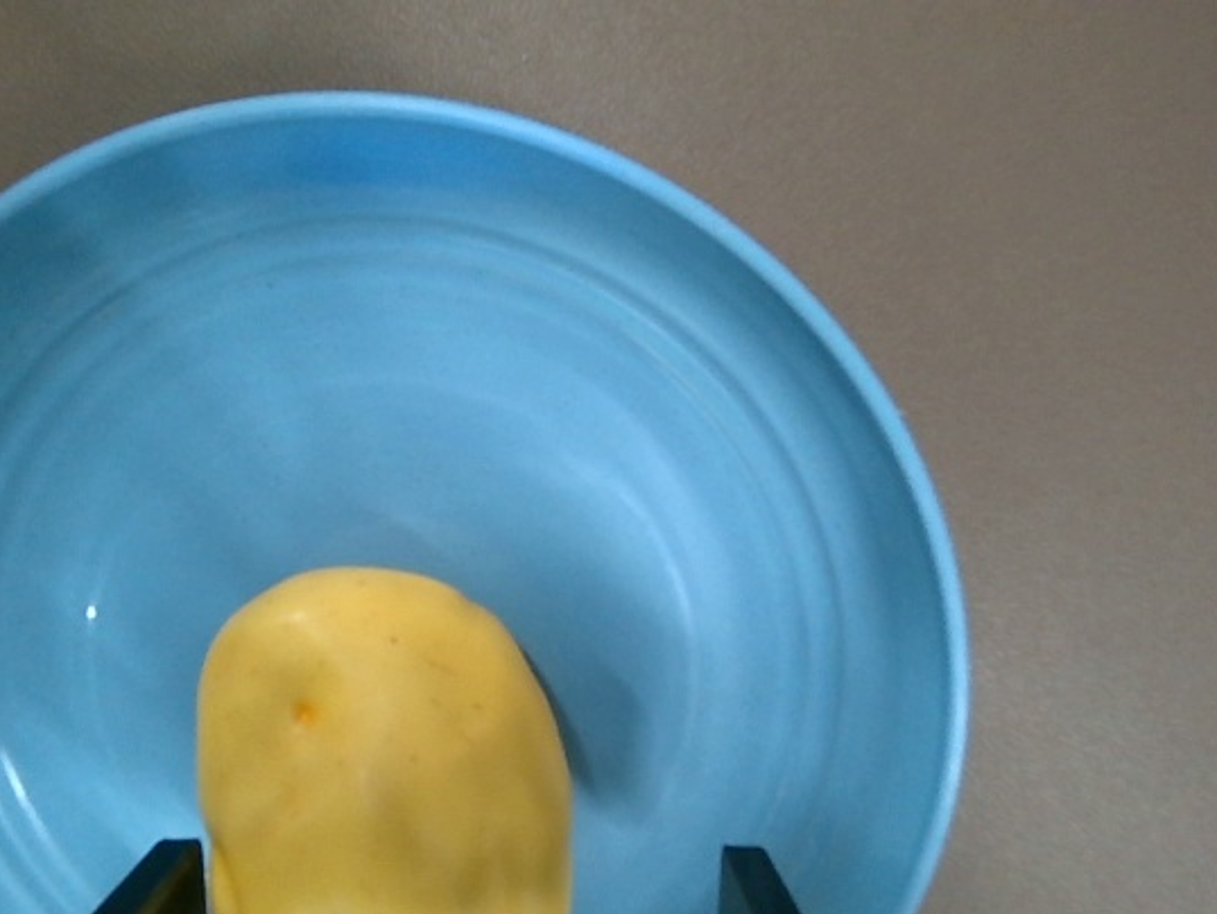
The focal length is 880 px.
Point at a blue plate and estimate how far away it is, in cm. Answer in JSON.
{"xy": [259, 340], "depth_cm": 14.6}
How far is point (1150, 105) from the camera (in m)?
0.144
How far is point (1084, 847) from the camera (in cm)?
17.4
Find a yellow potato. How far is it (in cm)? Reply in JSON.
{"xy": [390, 802], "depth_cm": 12.4}
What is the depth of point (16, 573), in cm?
15.6
